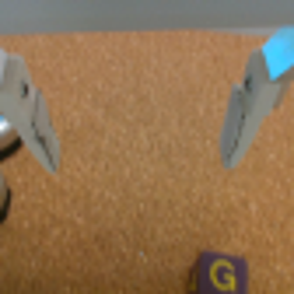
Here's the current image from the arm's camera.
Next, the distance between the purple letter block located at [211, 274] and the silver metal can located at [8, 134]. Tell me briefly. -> I'd say 20.9 cm.
